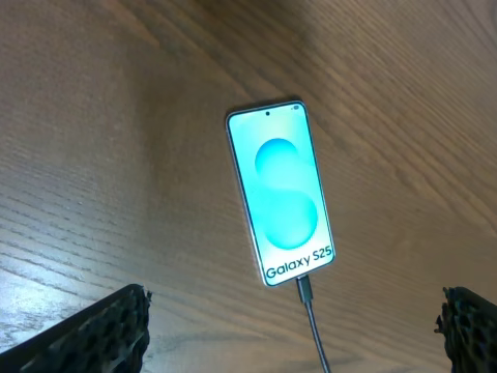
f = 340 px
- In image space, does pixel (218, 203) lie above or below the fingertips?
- Pixel (218, 203) appears above the fingertips in the image.
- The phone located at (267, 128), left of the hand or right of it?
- The phone? left.
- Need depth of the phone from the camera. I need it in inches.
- It's 10.6 inches away.
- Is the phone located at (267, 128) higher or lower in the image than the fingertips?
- The phone located at (267, 128) is higher in the image.
